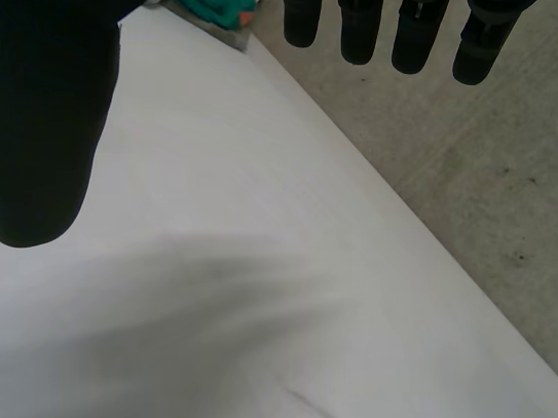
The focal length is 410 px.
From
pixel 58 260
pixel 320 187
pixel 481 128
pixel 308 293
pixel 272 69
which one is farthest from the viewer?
pixel 272 69

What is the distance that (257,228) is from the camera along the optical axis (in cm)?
32.2

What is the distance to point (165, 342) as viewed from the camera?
196 millimetres

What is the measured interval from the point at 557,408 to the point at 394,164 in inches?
16.97

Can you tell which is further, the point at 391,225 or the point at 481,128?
the point at 481,128

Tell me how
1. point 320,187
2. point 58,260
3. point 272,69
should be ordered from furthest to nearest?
1. point 272,69
2. point 320,187
3. point 58,260

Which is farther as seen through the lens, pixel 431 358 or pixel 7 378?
pixel 431 358

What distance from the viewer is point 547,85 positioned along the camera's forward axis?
0.594m

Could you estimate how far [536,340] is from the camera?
58.8 centimetres

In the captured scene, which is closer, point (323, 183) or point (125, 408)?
point (125, 408)

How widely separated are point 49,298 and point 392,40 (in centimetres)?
74.2

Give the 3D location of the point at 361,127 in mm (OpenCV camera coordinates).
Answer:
(159, -157, 783)

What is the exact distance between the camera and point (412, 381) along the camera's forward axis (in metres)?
0.305

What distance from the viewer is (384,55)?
0.758 metres

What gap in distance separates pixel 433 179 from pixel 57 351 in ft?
2.125

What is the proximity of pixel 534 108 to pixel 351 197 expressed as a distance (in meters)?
0.333

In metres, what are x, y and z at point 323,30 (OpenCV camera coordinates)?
(0.093, -0.375, 0.845)

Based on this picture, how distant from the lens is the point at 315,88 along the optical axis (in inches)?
33.57

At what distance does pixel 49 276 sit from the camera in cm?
18.3

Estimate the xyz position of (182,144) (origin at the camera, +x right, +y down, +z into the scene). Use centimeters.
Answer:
(-8.1, -5.4, 34.2)

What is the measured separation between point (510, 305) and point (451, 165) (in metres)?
0.238

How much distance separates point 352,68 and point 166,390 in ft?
2.441

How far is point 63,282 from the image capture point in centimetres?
18.5
